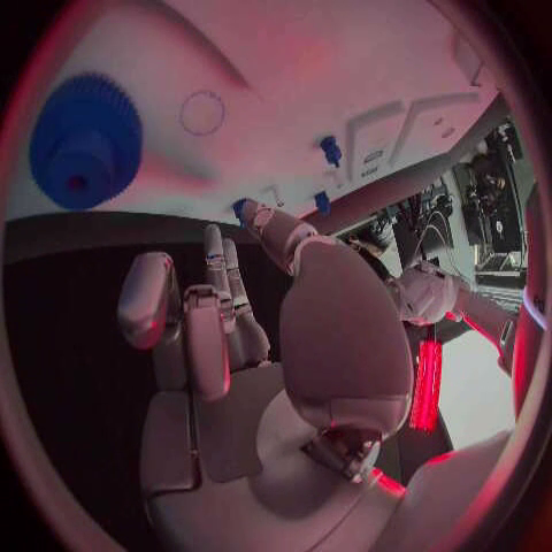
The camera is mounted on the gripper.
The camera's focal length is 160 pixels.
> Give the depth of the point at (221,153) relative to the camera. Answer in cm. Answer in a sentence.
The point at (221,153) has a depth from the camera of 9.2 cm.
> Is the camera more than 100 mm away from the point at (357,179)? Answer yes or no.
Yes
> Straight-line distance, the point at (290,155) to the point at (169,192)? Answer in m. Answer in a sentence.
The distance from the point at (290,155) to the point at (169,192) is 0.104 m.
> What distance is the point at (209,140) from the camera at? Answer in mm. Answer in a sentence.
The point at (209,140) has a depth from the camera of 79 mm.
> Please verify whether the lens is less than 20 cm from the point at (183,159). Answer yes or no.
Yes
